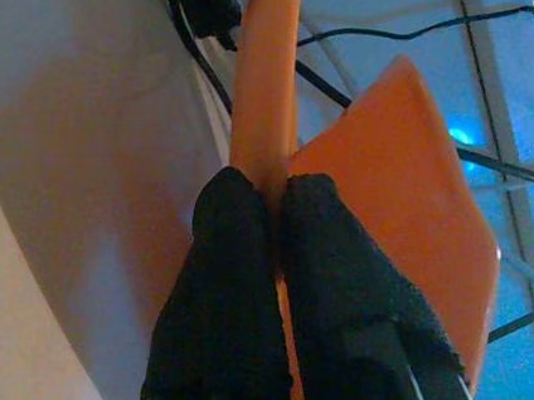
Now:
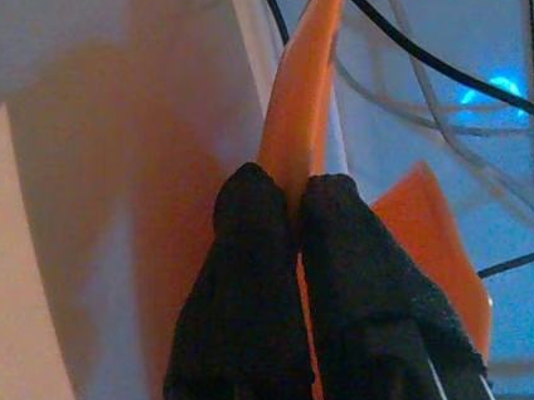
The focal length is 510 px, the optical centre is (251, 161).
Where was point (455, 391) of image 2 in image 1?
on the gripper
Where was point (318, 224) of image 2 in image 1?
on the gripper
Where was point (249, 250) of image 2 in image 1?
on the gripper
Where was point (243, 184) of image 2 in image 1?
on the gripper
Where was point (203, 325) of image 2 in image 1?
on the gripper
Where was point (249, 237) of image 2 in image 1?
on the gripper
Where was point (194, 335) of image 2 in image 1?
on the gripper
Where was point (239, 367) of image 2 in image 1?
on the gripper
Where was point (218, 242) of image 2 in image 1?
on the gripper
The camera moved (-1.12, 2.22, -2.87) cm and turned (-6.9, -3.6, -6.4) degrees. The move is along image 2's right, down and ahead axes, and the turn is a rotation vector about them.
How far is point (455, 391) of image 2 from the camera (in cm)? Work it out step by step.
In image 1: it moves with the camera, so can't triangulate
Estimated depth ≈ 5.9 cm
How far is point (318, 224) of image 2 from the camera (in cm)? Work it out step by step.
In image 1: it moves with the camera, so can't triangulate
Estimated depth ≈ 7.8 cm
